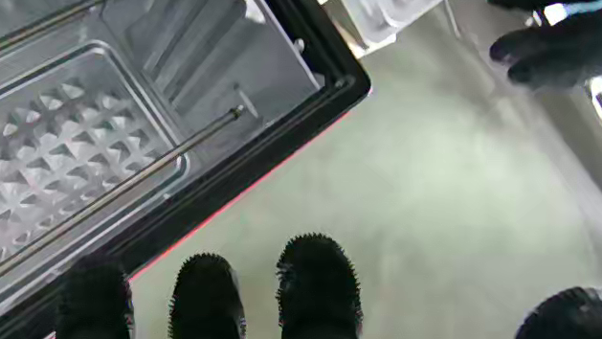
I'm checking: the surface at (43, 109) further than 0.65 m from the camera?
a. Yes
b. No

b

